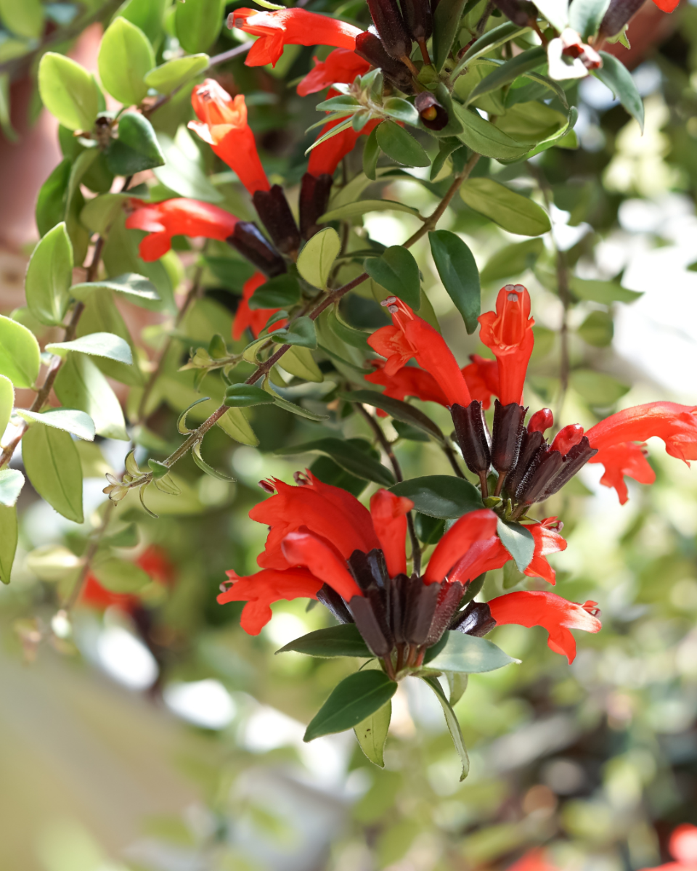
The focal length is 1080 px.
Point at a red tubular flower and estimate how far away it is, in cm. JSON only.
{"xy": [288, 31], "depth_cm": 28.8}
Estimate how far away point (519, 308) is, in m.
0.28
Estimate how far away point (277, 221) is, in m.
0.32
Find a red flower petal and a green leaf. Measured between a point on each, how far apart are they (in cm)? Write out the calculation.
Red flower petal: pixel (547, 617), depth ≈ 28.9 cm
Green leaf: pixel (344, 458), depth ≈ 31.6 cm
Gap in the image plane ≈ 6.9 cm
Depth gap = 31.6 - 28.9 = 2.7 cm
Distance = √(gap in the image plane² + depth gap²) = √(6.9² + 2.7²) = 7.4 cm
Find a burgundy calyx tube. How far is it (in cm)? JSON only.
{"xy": [472, 435], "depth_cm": 28.7}
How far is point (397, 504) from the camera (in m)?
0.27
